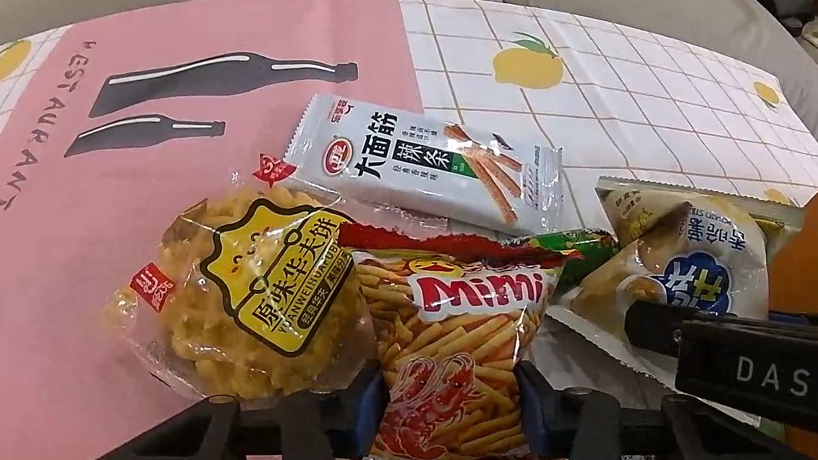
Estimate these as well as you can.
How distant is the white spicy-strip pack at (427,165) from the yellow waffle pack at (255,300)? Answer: around 10.8 cm
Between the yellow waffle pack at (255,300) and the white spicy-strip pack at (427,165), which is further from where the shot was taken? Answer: the white spicy-strip pack
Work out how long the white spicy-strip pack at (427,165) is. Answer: around 13.8 cm
